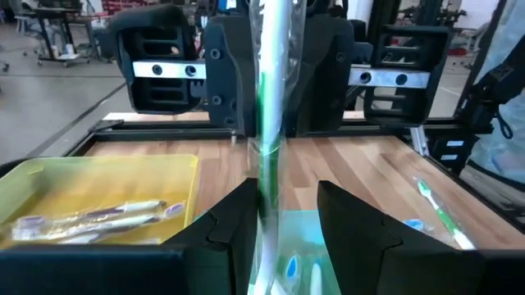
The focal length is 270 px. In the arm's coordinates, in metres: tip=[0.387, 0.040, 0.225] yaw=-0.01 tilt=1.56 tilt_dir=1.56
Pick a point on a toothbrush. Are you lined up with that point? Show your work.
Toothbrush: at (271, 97)
Spot straight below the gripper: (288, 195)
Gap right in the picture ≈ -0.007 m
Gap up in the picture ≈ -0.004 m
Picture right, in the arm's axes = (cos(yaw), sin(yaw)) = (cos(-0.01), sin(-0.01)) = (1.000, -0.010)
Picture up, in the arm's axes = (-sin(yaw), cos(yaw)) = (0.010, 1.000)
Move = gap right * picture right + gap up * picture up = -0.007 * (1.000, -0.010) + (-0.004) * (0.010, 1.000) = (-0.007, -0.004) m
Target = tip + move = (0.387, 0.040) + (-0.007, -0.004) = (0.380, 0.036) m
Length of the move = sqrt((-0.007)^2 + (-0.004)^2) = 0.008 m
Lined up (within 0.02 m)? 0.008 < 0.02, so yes
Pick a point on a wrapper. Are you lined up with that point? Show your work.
Wrapper: at (264, 192)
Spot straight below the gripper: (288, 195)
Gap right in the picture ≈ -0.010 m
Gap up in the picture ≈ -0.007 m
Picture right, in the arm's axes = (cos(yaw), sin(yaw)) = (cos(-0.01), sin(-0.01)) = (1.000, -0.010)
Picture up, in the arm's axes = (-sin(yaw), cos(yaw)) = (0.010, 1.000)
Move = gap right * picture right + gap up * picture up = -0.010 * (1.000, -0.010) + (-0.007) * (0.010, 1.000) = (-0.010, -0.007) m
Target = tip + move = (0.387, 0.040) + (-0.010, -0.007) = (0.377, 0.033) m
Length of the move = sqrt((-0.010)^2 + (-0.007)^2) = 0.012 m
Lined up (within 0.02 m)? 0.012 < 0.02, so yes
